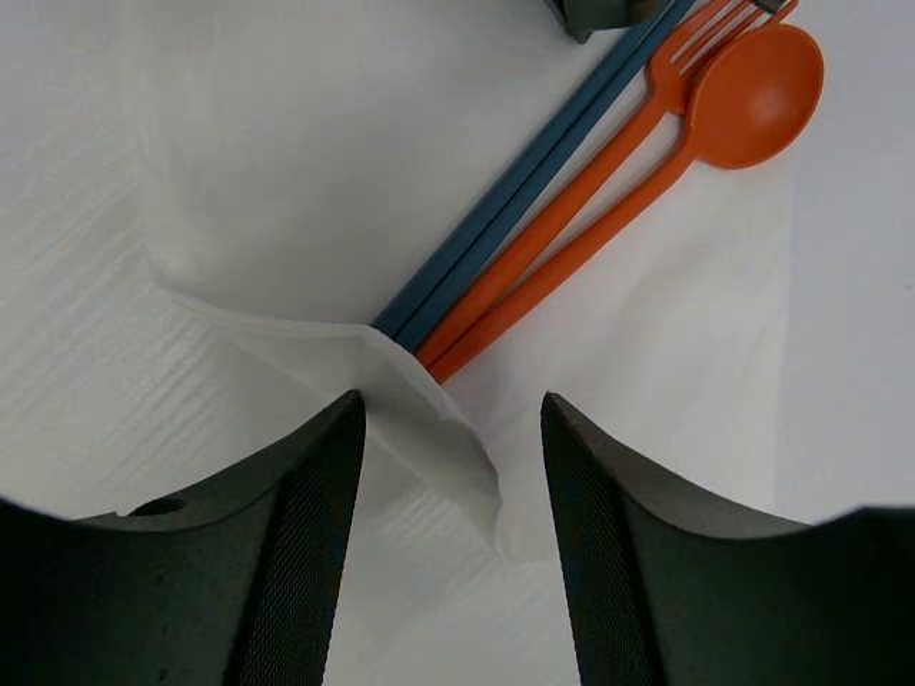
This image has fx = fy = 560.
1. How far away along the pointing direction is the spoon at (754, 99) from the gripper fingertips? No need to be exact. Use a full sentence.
Measured along the approach axis, the fingertips are short of the spoon at (754, 99) by 4 in.
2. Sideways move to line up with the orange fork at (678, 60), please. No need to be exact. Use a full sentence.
Laterally, the orange fork at (678, 60) lies away from the gripper tips by 3 in to the right.
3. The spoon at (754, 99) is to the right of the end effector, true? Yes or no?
yes
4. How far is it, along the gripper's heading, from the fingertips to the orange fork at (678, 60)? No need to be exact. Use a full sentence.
Along the gripper's pointing direction, the orange fork at (678, 60) lies ahead of the fingertips by 4 in.
